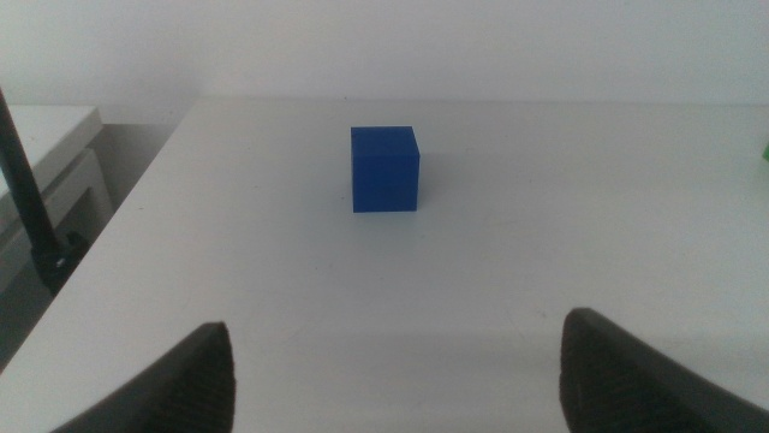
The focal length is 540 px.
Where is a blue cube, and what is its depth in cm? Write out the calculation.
Position in the image: (386, 150)
Opposite edges: (385, 126), (387, 211)
Span in pixels = √((387 - 385)² + (211 - 126)²) = 85 px
Physical span ≈ 6.8 cm
Depth = focal length × physical span / span in pixels = 540 × 6.8 / 85 = 43.2 cm
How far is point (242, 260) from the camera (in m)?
0.385
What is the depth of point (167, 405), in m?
0.086
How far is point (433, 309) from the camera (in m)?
0.345
